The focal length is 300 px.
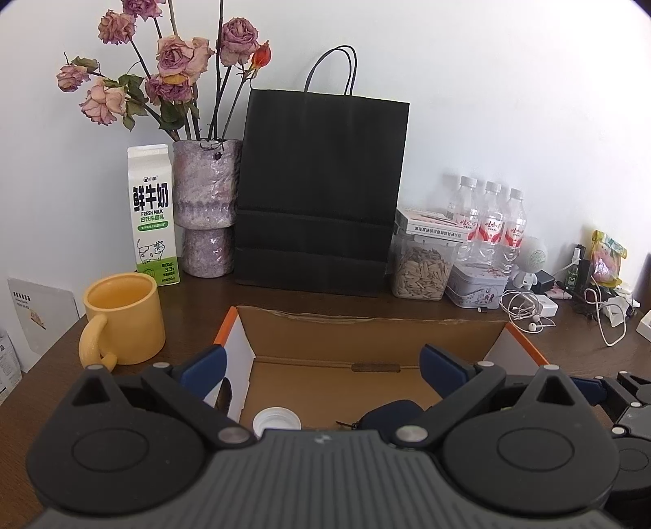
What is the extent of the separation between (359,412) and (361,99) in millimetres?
424

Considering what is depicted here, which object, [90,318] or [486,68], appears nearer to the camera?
[90,318]

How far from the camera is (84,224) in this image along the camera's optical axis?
579 mm

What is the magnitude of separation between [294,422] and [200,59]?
44.1 cm

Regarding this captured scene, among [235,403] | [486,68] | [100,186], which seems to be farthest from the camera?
[100,186]

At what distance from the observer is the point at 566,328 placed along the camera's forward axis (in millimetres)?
454

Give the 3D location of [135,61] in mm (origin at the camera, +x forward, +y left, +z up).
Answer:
(439, 404, 451)

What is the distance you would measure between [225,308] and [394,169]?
1.082 ft

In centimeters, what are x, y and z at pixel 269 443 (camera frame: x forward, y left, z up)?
(5.5, 1.1, -3.6)

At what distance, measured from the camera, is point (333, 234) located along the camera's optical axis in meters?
0.483

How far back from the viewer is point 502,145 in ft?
1.707

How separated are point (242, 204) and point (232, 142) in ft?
0.344

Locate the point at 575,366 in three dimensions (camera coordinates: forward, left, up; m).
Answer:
(0.342, -0.401, -0.151)

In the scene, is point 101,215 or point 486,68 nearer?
point 486,68

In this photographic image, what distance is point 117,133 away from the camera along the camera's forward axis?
50.2cm

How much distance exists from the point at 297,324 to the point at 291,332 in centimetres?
1.2

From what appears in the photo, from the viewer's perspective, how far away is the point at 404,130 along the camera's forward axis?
41.3cm

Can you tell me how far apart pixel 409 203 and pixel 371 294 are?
0.205 metres

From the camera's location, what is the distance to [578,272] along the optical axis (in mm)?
578

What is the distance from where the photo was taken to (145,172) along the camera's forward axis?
38.6 centimetres

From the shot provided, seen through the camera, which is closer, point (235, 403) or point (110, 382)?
point (110, 382)

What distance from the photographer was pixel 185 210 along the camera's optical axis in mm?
453

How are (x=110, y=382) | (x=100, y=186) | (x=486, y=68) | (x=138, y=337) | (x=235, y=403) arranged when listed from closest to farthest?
(x=110, y=382) → (x=235, y=403) → (x=138, y=337) → (x=486, y=68) → (x=100, y=186)
